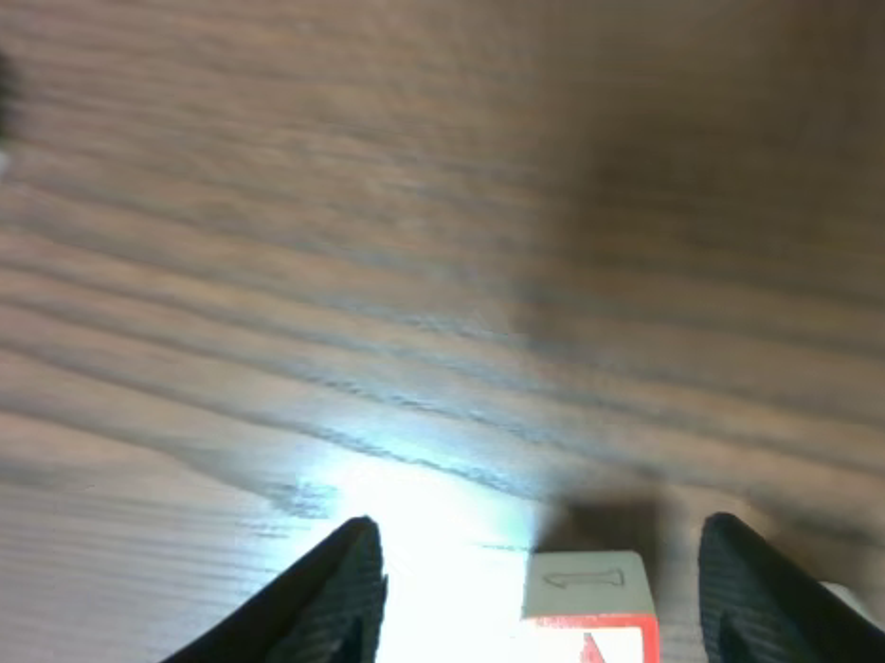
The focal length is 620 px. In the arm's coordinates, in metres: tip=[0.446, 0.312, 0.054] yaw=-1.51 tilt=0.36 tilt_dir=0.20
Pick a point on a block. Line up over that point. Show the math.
Block: pixel (592, 622)
Where the gripper would land: (546, 456)
Error right in the image ≈ 0.011 m
Error up in the image ≈ -0.028 m
Image right, in the arm's axes = (cos(yaw), sin(yaw)) = (cos(-1.51), sin(-1.51)) = (0.061, -0.998)
Image up, in the arm's axes = (-sin(yaw), cos(yaw)) = (0.998, 0.061)
Move = error right × image right + error up × image up = 0.011 × (0.061, -0.998) + (-0.028) × (0.998, 0.061) = (-0.027, -0.013) m
Goal = tip + move = (0.446, 0.312) + (-0.027, -0.013) = (0.419, 0.299) m
Distance to move = √((-0.027)² + (-0.013)²) = 0.030 m
Lined up already (within 0.02 m)? 0.030 ≥ 0.02, so no
